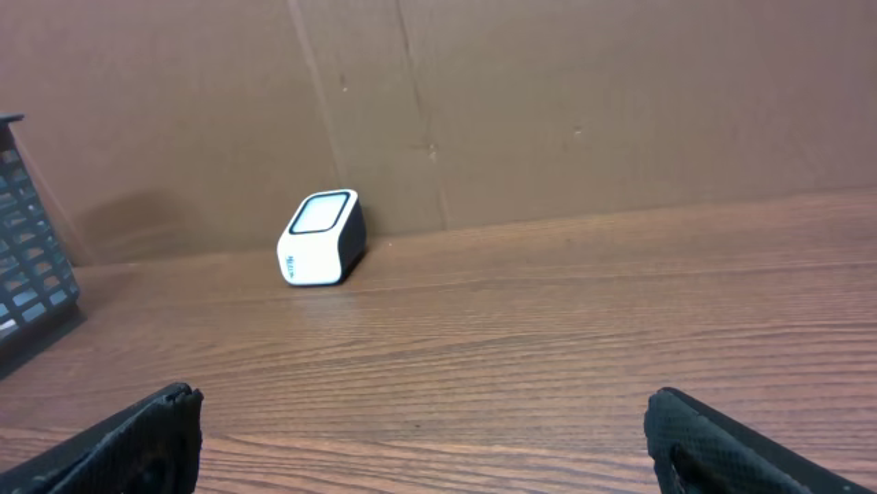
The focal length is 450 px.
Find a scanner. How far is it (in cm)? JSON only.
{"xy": [322, 238], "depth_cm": 55.8}
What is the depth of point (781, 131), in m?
0.51
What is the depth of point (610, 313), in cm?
40.7
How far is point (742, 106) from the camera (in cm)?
50.7
